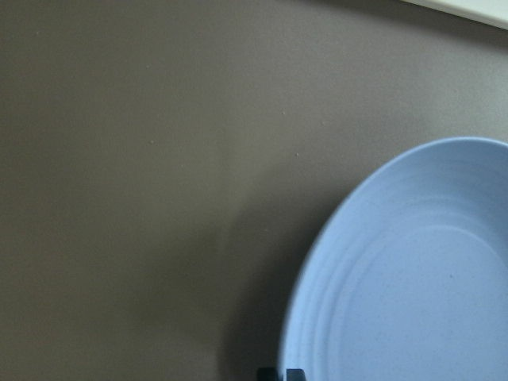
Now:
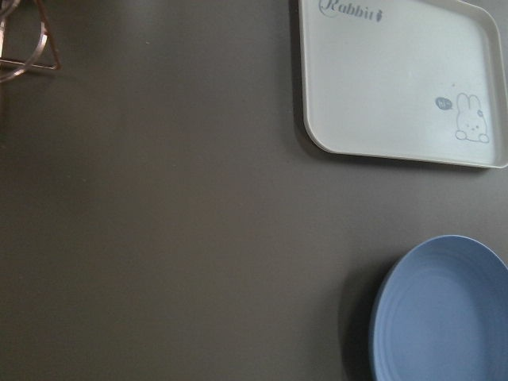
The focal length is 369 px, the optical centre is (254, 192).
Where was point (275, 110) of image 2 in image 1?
out of view
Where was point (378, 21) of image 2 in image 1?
out of view
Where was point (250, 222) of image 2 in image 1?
[51, 73]
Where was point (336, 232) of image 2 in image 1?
[248, 121]
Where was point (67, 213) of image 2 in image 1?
out of view
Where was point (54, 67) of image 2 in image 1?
out of view
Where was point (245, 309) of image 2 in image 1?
[16, 245]
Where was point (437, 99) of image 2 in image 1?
out of view
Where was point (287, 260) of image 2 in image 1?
[130, 159]
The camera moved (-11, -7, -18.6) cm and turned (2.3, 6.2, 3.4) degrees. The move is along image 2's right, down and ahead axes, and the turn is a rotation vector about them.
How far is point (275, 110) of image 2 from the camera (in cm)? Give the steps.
Same point in image 1: out of view, so can't triangulate
Estimated depth ≈ 37.2 cm
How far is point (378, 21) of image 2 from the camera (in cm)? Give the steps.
Same point in image 1: out of view, so can't triangulate
Estimated depth ≈ 43.8 cm
